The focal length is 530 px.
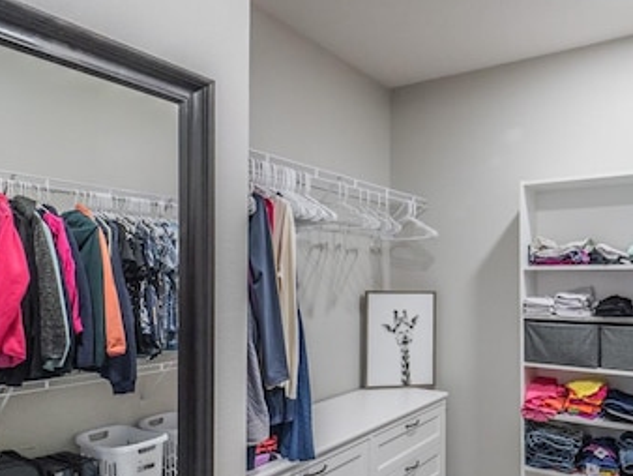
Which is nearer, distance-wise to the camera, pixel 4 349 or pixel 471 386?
pixel 4 349

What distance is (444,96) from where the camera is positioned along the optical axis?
3409 millimetres

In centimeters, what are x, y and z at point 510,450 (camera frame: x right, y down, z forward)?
(115, 127, 288)

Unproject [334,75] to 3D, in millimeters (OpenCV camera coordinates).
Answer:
(131, -907, 3206)

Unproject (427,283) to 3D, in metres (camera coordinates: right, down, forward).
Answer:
(0.73, 0.30, 3.34)

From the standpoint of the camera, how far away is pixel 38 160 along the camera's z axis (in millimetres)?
1290

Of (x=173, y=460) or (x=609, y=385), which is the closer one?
(x=173, y=460)

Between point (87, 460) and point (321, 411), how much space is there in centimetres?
156

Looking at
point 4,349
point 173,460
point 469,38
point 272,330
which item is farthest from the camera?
point 469,38

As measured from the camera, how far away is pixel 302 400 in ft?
6.49

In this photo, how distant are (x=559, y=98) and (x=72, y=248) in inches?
104

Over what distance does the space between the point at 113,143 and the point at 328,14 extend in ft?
5.52

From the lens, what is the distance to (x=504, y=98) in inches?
124

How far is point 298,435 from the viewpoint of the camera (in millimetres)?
1951

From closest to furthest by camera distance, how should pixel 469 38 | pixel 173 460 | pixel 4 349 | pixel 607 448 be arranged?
pixel 4 349
pixel 173 460
pixel 607 448
pixel 469 38

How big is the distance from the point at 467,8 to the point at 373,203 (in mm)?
1218

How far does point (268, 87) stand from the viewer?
279cm

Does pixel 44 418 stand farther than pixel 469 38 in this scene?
No

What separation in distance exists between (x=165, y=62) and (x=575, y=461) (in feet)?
8.13

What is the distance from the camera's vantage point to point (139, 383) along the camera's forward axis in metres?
1.39

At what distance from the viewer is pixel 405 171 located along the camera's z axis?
354 cm

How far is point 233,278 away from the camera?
5.31 feet

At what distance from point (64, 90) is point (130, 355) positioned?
63 centimetres
